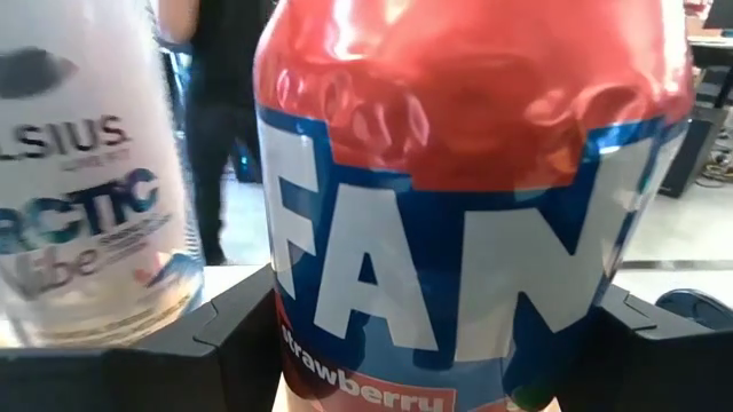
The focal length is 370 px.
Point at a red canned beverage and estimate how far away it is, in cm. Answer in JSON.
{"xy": [474, 119], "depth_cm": 4.6}
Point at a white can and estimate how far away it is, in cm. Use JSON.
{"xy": [103, 267], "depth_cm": 9.8}
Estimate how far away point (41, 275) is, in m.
0.090
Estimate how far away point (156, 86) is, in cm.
10.4
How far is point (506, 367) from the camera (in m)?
0.062
